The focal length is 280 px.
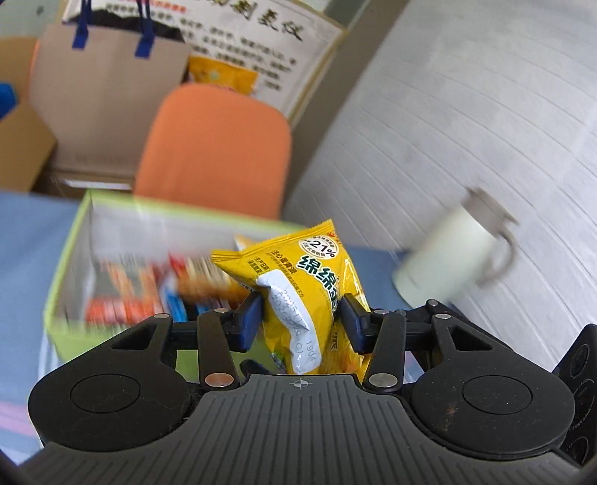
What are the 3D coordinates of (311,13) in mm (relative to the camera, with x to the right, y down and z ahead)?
(27, -740, 708)

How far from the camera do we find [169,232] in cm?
29.5

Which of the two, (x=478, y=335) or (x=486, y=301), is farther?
(x=486, y=301)

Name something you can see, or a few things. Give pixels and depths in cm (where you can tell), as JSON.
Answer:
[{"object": "yellow snack packet", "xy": [299, 284]}, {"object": "open green box", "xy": [60, 284]}, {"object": "paper bag", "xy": [105, 90], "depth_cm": 47.8}, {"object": "orange chair", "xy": [213, 149], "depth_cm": 60.1}, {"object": "blue table", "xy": [22, 239]}, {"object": "cream thermos jug", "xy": [455, 261], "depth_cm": 45.8}]

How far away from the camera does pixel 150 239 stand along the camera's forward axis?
0.291m

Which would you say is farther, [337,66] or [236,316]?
[337,66]

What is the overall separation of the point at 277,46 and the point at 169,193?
0.610 m

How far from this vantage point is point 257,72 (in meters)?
0.824

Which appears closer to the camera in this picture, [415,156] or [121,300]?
[121,300]

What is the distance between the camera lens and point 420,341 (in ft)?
0.296

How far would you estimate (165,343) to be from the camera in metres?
0.073

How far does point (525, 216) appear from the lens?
17.35 inches

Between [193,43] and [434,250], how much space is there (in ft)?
2.936

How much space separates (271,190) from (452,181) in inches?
18.25

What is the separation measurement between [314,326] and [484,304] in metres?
0.547

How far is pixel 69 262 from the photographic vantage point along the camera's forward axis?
17.4 cm

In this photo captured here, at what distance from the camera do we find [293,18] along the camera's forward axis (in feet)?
2.326

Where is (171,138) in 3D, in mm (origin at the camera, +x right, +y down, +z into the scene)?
(-291, -215, 542)
